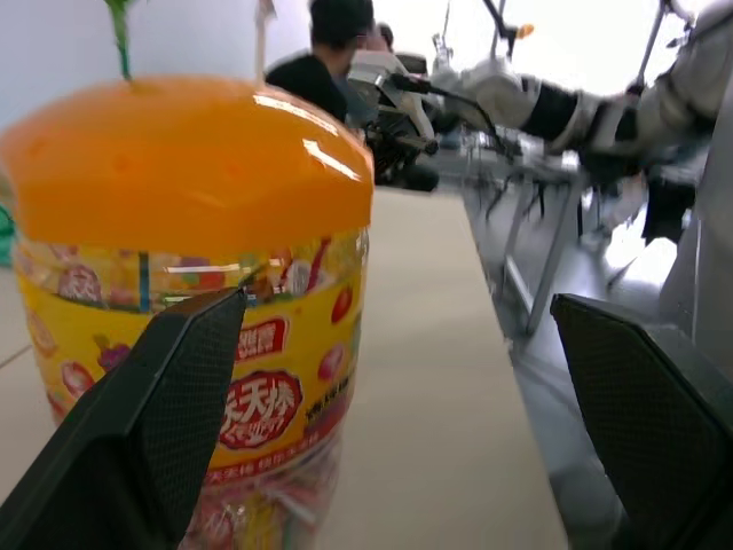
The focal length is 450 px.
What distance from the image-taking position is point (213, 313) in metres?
0.08

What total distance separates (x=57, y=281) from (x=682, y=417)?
0.14m

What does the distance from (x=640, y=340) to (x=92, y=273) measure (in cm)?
12.7

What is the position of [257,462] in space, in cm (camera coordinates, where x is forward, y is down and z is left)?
(16.1, 6.6, 3.9)

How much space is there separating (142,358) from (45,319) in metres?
0.09

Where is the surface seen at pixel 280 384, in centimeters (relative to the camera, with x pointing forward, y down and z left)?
(14.9, 3.6, 2.8)

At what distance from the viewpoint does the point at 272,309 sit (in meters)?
0.14

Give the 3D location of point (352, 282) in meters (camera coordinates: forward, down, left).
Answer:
(0.155, 0.002, 0.005)

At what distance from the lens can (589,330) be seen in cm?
8.6

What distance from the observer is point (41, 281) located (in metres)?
0.12

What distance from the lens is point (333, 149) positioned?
0.15 metres

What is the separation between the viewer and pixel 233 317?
92 millimetres

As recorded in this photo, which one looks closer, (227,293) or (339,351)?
(227,293)

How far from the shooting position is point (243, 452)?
15.5 centimetres

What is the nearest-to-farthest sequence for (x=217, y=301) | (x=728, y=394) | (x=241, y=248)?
(x=728, y=394), (x=217, y=301), (x=241, y=248)

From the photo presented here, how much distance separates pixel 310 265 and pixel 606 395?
0.284 feet

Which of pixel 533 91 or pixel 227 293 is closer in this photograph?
pixel 227 293

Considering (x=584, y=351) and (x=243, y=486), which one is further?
(x=243, y=486)

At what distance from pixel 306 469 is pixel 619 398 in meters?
0.14

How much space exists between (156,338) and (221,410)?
0.88 inches

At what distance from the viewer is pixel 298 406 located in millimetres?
157

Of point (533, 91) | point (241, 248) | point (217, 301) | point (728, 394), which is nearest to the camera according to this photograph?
point (728, 394)

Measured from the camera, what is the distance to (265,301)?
5.23 inches
